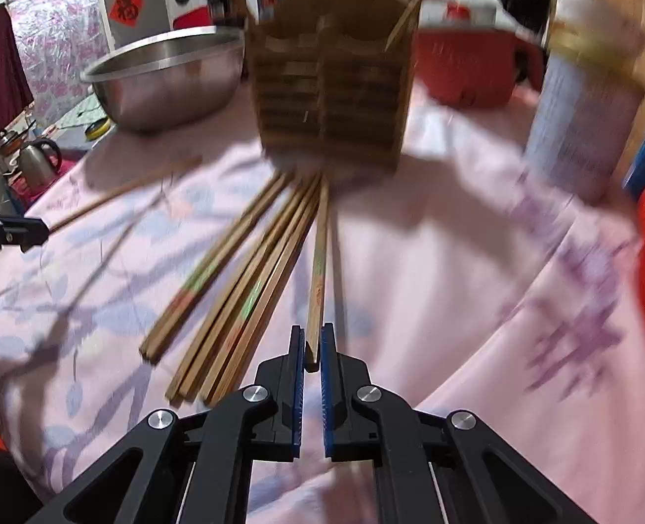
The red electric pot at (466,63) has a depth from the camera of 30.8 centimeters.
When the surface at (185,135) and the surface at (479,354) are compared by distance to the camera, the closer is the surface at (479,354).
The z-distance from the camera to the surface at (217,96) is 36.0 centimeters.
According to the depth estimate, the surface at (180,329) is 17.2 centimeters from the camera.
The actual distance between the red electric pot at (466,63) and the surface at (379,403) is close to 42.1 centimeters.
